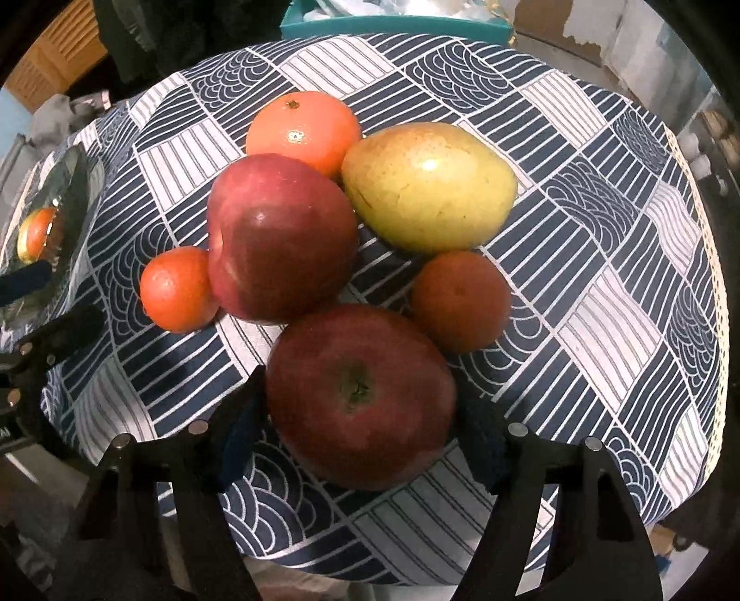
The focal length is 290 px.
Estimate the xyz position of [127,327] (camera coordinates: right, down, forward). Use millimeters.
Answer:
(-149, 18, 140)

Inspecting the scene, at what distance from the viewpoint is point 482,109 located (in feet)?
0.56

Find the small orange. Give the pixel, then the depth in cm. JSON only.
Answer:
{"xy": [460, 301], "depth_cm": 10.4}

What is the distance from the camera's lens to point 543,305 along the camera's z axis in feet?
0.45

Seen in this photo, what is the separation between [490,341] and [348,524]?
0.333 ft

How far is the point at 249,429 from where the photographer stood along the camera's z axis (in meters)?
0.08

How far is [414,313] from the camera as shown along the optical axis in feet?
0.38

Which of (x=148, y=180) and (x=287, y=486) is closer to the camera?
(x=287, y=486)

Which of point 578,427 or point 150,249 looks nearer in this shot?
point 578,427

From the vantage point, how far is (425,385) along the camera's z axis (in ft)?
0.26

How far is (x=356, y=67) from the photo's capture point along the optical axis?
18.2 centimetres

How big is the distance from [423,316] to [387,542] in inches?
4.02

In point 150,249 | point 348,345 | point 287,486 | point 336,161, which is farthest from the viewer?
point 150,249

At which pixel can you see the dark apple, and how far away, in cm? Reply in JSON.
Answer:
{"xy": [361, 398], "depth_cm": 7.5}

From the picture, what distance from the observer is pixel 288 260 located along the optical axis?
0.09 m

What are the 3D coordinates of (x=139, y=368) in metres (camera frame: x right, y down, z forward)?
(-0.132, 0.042, 0.132)

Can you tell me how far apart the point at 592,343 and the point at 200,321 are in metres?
0.22

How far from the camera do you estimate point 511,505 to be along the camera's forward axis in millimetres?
44

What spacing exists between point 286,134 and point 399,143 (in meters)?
0.06
